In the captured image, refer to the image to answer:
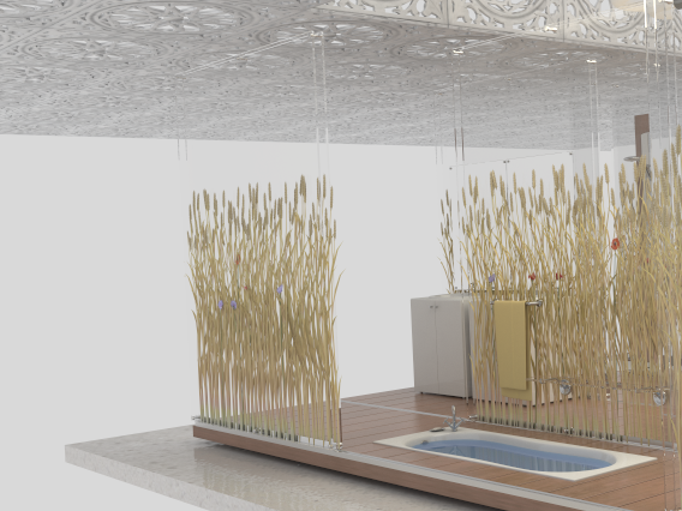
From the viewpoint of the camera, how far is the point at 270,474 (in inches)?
269

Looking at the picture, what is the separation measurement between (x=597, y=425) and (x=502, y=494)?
4.27 feet

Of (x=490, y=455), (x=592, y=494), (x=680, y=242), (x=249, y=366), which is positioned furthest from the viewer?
(x=249, y=366)

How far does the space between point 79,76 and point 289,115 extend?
3.05m

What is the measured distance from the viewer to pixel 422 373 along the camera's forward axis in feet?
29.1

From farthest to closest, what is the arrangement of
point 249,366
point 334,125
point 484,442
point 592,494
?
point 334,125, point 249,366, point 484,442, point 592,494

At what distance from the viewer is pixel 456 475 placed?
5765 mm

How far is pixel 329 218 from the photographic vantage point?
6.64 meters

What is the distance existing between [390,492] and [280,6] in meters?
3.07

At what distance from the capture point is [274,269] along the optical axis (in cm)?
704

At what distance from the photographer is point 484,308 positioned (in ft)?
23.8

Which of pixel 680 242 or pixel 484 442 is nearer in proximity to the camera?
pixel 680 242

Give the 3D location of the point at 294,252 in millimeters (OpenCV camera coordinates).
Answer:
(-294, -19, 6842)

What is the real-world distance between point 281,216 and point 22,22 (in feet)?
6.75

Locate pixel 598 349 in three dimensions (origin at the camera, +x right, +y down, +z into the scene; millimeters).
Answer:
(1578, 578, 6453)

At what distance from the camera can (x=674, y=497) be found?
4553 millimetres

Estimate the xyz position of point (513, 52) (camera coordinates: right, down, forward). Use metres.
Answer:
(1.13, -1.33, 6.92)

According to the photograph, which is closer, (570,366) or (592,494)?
(592,494)

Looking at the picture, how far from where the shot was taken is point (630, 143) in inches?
244

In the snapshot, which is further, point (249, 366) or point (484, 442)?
point (249, 366)

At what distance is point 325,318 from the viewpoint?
21.7 ft

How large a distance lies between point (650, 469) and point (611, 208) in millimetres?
1594

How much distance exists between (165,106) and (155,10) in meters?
4.43
